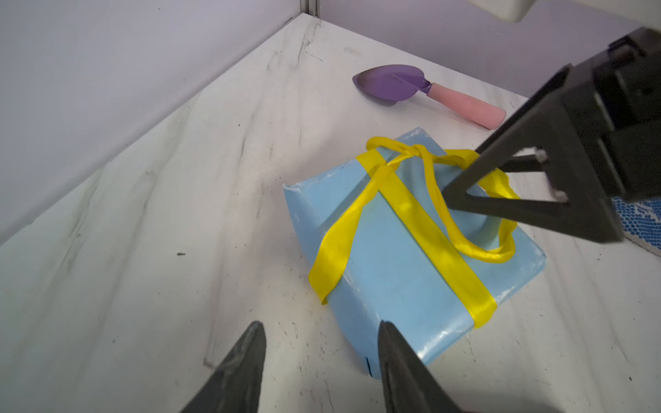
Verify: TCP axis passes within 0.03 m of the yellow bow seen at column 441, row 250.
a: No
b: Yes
a: No
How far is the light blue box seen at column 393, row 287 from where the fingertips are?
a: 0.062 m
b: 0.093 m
a: 0.062 m
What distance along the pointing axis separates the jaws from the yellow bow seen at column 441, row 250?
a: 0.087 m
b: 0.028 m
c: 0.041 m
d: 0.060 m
d: 0.060 m
